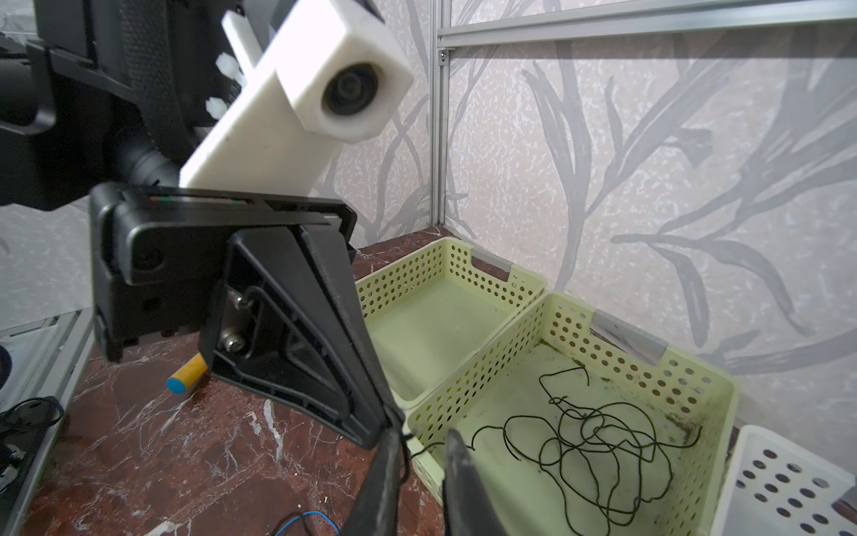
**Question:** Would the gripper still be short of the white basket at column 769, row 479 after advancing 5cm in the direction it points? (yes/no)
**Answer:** yes

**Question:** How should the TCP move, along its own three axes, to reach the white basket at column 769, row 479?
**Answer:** 31.4cm to the right, 18.9cm down, 10.3cm forward

